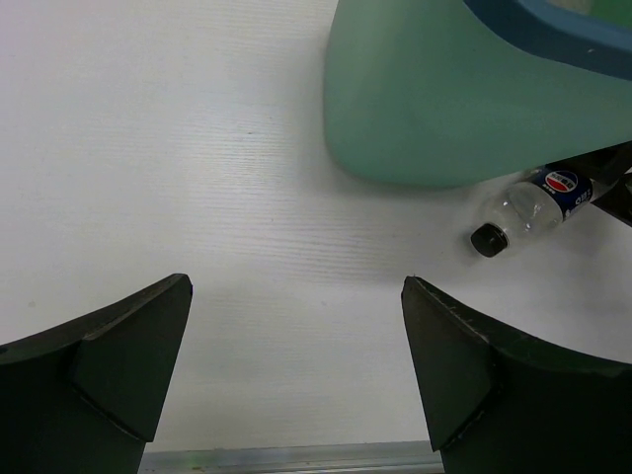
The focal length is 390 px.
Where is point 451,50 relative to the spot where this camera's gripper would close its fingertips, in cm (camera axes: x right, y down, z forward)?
(6.4, -9.5, 0.8)

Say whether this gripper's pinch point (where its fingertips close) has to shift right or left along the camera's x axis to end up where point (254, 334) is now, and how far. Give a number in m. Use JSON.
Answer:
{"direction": "left", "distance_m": 0.044}

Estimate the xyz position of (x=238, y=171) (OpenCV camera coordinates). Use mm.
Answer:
(-66, -65, 364)

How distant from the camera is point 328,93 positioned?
35.4 cm

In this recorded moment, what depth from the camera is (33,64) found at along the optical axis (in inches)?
13.43

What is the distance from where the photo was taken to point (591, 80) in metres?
0.159

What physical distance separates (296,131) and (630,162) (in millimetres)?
286

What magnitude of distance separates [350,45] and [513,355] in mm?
254

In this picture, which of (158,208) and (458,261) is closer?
(158,208)

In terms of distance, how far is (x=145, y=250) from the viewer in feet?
1.135

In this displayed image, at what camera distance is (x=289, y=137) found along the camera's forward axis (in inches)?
14.71

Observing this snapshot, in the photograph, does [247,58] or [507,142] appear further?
[247,58]

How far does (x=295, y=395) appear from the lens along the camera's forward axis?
0.359m

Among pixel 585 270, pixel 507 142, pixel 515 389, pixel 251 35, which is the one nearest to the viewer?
pixel 515 389

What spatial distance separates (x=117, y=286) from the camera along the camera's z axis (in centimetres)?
34.0

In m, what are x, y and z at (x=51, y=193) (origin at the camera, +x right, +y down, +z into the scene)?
(-0.225, -0.042, 0.337)

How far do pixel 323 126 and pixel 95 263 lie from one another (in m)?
0.244

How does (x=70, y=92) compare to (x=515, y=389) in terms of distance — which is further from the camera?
(x=70, y=92)

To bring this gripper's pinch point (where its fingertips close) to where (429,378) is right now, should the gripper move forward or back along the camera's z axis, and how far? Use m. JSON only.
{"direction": "back", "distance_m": 0.032}

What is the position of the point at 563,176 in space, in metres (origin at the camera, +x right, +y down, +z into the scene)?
(0.232, -0.059, 0.349)

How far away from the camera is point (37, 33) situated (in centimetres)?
34.3

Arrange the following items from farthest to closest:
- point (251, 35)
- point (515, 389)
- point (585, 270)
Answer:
point (585, 270)
point (251, 35)
point (515, 389)

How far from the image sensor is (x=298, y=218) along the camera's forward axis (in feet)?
1.213

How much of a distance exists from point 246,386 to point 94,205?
0.212m

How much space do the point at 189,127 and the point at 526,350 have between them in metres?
0.346

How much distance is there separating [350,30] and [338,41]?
0.161ft

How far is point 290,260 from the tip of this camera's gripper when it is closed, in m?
0.217
